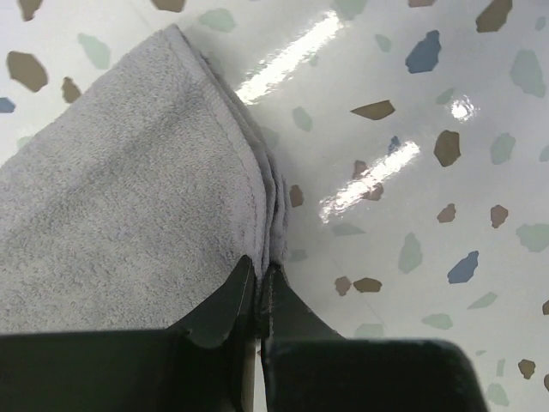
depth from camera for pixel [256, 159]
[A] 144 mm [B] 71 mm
[A]
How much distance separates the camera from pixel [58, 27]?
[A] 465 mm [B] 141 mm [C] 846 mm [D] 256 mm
[B]
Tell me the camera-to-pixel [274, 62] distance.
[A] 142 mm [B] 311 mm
[A]
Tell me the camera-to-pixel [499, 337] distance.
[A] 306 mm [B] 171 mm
[B]
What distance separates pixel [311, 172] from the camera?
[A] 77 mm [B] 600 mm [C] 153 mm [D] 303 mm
[C]
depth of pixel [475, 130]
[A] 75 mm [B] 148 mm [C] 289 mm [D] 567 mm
[B]
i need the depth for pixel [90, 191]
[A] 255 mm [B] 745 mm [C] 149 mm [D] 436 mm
[C]
